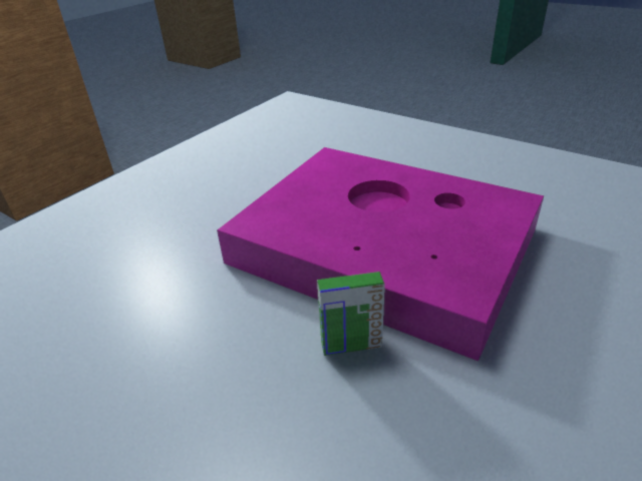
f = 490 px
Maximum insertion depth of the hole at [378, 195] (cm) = 1.3
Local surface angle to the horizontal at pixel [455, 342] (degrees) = 90
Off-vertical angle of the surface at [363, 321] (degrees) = 0
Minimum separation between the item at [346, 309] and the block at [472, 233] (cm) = 1.1
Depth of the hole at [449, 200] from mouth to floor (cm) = 1.0
